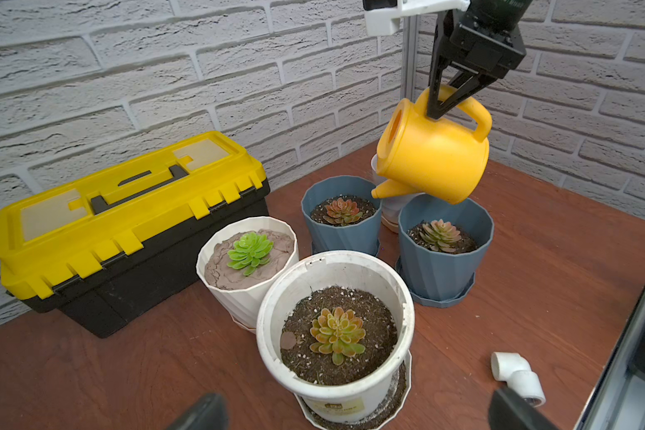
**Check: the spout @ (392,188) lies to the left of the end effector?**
no

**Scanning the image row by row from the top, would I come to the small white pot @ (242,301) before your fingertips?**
yes

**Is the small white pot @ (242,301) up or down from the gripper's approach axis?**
down

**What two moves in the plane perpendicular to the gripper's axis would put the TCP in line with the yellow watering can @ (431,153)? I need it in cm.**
8.1 centimeters to the right and 2.6 centimeters up

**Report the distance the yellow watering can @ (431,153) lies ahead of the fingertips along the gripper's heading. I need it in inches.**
approximately 10.4 inches

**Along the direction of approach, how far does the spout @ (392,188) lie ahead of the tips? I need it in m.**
approximately 0.302 meters

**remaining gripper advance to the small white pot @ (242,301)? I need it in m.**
approximately 0.230 meters

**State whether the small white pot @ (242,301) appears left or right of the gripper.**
left

